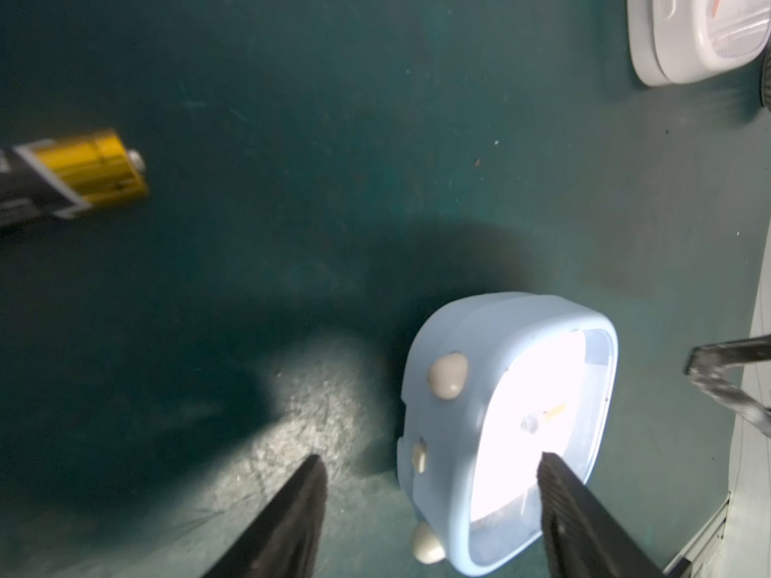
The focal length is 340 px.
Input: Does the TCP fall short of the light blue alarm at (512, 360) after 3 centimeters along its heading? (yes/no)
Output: no
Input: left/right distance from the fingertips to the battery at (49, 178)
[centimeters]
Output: 7.4 centimeters left
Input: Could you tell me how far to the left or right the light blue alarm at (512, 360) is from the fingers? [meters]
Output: 0.023 meters right
